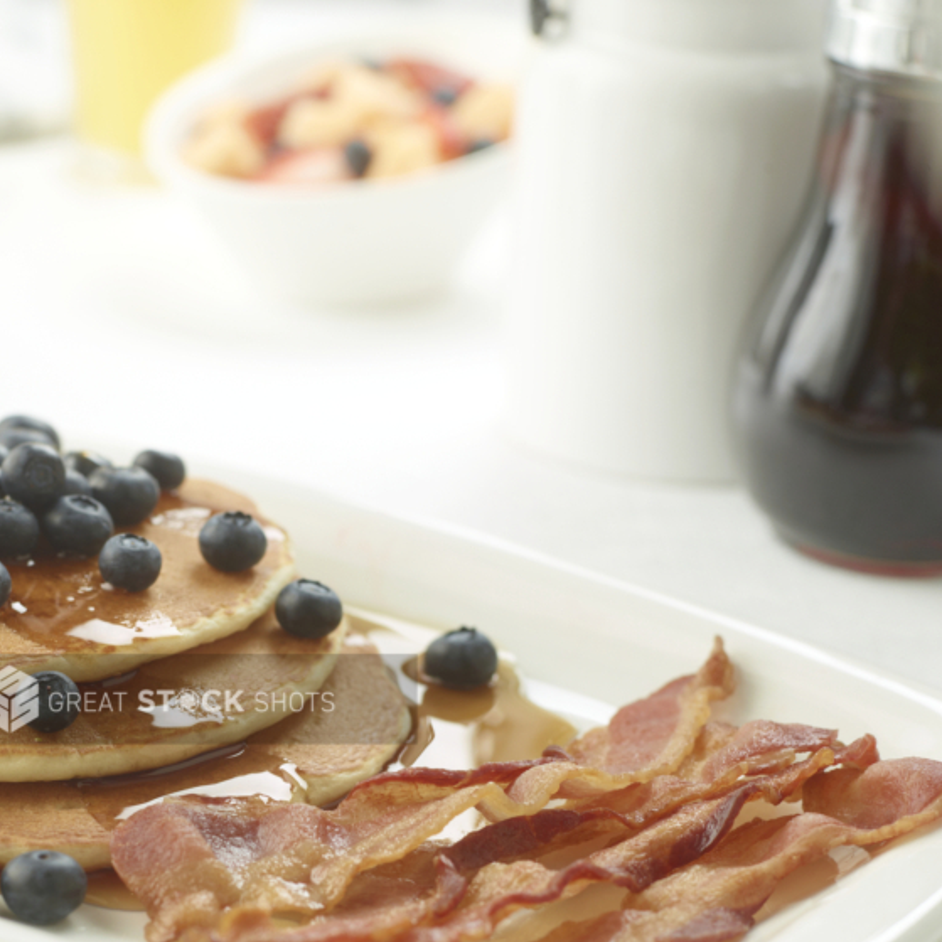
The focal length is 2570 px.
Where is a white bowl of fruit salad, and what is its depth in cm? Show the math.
Location: (347, 155)
Edge pixels: (167, 186), (511, 130)
Apparent size = sqrt((511 - 167)^2 + (186 - 130)^2) = 349 px
Physical size: about 10.8 cm
Distance from the camera = focal length * physical size / apparent size = 2570 * 10.8 / 349 = 79.5 cm
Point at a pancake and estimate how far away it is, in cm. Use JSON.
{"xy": [83, 804], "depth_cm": 48.8}
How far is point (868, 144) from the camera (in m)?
0.581
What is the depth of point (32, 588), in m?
0.522
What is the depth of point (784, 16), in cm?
61.4
